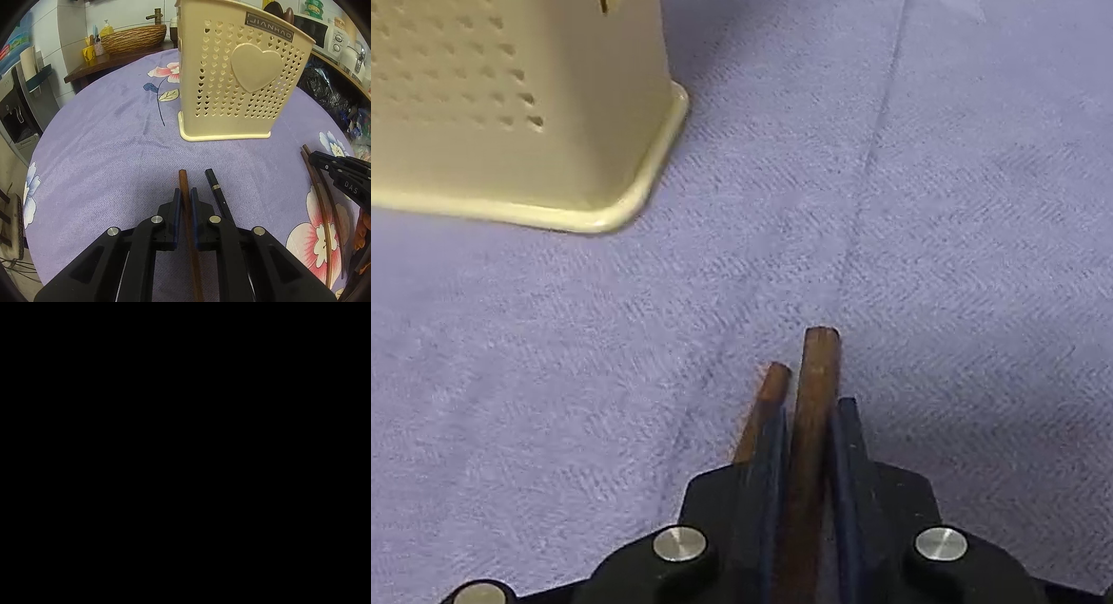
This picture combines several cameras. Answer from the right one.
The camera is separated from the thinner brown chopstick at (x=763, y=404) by 133 mm.
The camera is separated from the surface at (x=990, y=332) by 141 mm.
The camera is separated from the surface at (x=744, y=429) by 136 mm.
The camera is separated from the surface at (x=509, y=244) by 175 mm.
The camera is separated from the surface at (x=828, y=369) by 136 mm.
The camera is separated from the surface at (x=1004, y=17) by 208 mm.
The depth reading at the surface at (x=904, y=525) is 82 mm.
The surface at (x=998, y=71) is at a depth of 191 mm.
